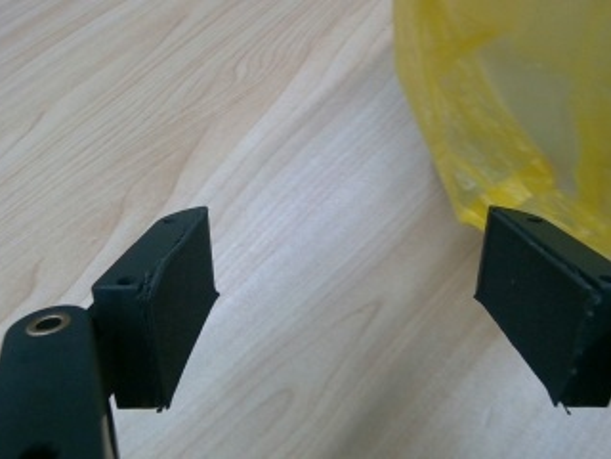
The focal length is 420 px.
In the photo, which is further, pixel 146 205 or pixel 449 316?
pixel 146 205

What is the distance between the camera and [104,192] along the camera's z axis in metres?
0.220

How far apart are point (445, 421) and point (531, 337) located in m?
0.075

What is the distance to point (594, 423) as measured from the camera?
0.139m

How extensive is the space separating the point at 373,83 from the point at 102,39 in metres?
0.193

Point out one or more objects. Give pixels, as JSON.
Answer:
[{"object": "yellow bag", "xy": [568, 106]}]

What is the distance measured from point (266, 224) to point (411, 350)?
85 mm

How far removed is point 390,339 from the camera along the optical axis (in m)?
0.162

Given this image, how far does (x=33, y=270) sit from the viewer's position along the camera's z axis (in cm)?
20.2

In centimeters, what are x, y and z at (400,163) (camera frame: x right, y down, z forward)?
(4.6, -3.2, 20.1)

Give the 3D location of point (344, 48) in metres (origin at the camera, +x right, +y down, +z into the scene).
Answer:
(0.023, -0.107, 0.245)

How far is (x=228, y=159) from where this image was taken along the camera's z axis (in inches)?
8.57

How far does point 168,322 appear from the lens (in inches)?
3.18

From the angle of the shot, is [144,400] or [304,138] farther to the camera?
[304,138]

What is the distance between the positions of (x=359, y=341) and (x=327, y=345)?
13mm

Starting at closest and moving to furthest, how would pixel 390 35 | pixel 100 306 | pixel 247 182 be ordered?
pixel 100 306 < pixel 247 182 < pixel 390 35

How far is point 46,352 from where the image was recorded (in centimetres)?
6.3

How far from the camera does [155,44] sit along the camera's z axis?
10.78 inches
